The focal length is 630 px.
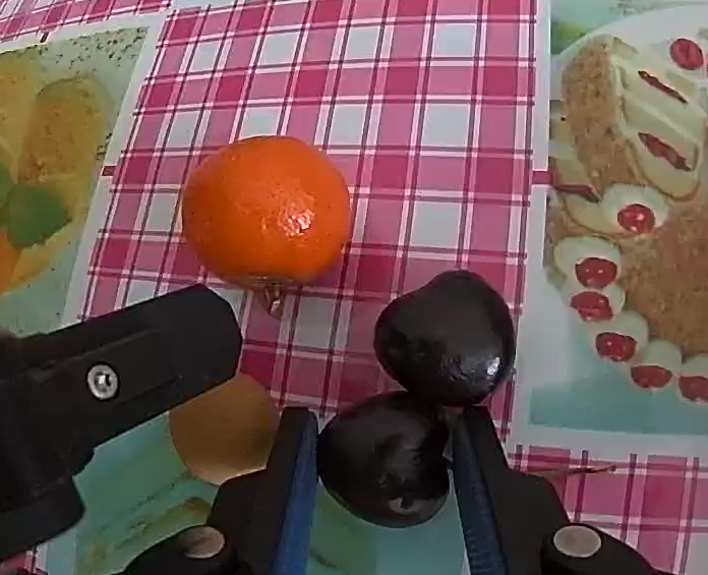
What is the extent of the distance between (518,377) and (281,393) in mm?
55

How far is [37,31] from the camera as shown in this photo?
21.4 cm

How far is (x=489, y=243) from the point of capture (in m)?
0.140

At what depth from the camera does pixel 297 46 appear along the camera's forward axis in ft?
0.559

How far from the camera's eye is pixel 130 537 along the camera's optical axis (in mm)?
145

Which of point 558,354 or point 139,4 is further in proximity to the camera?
point 139,4

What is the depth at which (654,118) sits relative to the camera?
0.135 metres

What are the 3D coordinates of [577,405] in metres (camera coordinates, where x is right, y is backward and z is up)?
(0.047, -0.125, -0.025)

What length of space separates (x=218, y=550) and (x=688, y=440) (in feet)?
0.316

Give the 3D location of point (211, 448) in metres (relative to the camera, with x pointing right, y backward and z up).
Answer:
(-0.030, -0.127, -0.034)

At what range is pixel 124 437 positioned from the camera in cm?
15.3

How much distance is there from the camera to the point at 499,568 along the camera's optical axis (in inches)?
3.07

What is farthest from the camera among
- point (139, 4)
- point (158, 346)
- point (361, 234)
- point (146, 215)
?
point (139, 4)

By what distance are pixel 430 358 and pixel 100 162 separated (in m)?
0.127

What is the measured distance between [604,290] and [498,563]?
72 mm

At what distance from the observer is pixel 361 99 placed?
0.159m

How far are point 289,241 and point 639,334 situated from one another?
0.253 ft

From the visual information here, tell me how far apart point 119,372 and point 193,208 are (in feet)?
0.173

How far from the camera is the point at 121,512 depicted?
0.148 metres

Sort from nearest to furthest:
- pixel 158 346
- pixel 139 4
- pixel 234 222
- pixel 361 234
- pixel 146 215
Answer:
pixel 158 346 → pixel 234 222 → pixel 361 234 → pixel 146 215 → pixel 139 4

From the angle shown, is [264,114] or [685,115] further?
[264,114]

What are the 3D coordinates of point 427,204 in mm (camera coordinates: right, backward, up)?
(18, -147, 20)

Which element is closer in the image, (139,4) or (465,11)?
(465,11)
